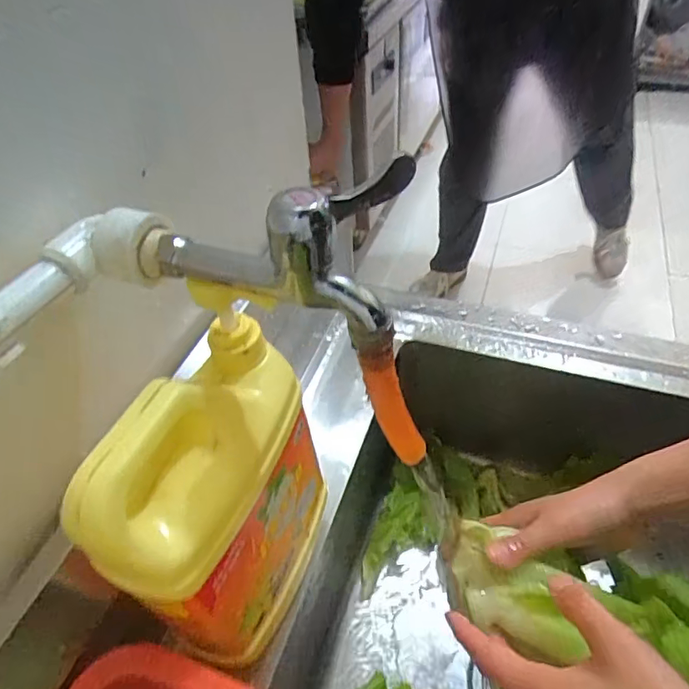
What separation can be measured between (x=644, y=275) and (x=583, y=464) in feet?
4.75

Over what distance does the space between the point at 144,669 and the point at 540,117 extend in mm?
1290

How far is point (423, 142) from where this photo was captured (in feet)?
7.04

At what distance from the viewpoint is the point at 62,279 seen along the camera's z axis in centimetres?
24.2

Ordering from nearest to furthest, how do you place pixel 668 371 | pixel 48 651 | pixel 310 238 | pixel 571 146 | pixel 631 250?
pixel 310 238, pixel 48 651, pixel 668 371, pixel 571 146, pixel 631 250

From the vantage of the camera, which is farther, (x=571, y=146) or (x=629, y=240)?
(x=629, y=240)

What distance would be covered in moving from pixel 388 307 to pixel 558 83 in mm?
810

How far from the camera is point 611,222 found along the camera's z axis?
1612 mm

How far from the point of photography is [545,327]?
1.875 ft

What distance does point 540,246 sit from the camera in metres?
1.81

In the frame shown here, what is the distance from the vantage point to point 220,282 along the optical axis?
255 mm

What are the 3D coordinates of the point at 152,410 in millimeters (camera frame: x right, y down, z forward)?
(-92, 32, 241)

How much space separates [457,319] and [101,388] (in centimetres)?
38.1

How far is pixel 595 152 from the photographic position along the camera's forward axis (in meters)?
1.36

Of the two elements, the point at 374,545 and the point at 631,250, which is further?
the point at 631,250

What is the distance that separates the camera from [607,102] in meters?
1.25

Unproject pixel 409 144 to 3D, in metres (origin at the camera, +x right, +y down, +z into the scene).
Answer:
(0.258, -0.788, 2.001)

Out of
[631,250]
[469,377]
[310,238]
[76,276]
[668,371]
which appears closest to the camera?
[310,238]

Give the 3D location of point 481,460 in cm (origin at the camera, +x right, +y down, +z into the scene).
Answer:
(18.1, 15.2, 66.9)

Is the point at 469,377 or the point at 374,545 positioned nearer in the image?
the point at 374,545

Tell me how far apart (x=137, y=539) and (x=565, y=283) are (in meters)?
1.97

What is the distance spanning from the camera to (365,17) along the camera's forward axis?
124.7 cm

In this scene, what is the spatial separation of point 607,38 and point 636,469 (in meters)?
1.08
